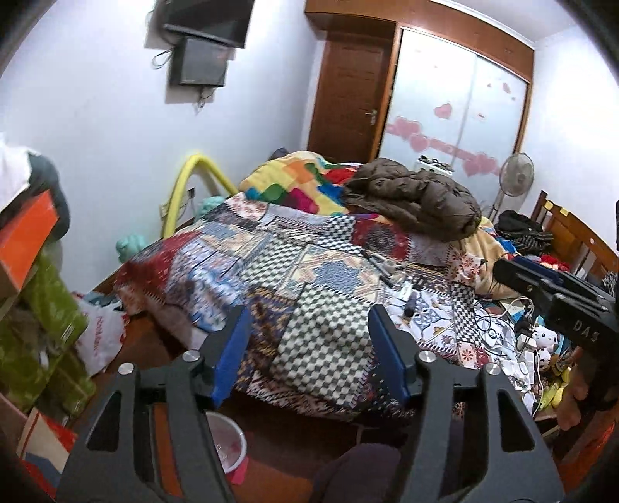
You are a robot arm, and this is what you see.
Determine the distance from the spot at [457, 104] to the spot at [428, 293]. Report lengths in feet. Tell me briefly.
Approximately 7.3 ft.
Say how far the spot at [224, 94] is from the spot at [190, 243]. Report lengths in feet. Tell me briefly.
Just about 4.3 ft.
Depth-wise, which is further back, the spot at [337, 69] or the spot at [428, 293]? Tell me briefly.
Farther: the spot at [337, 69]
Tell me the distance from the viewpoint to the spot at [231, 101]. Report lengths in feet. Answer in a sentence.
The depth is 4.6 ft.
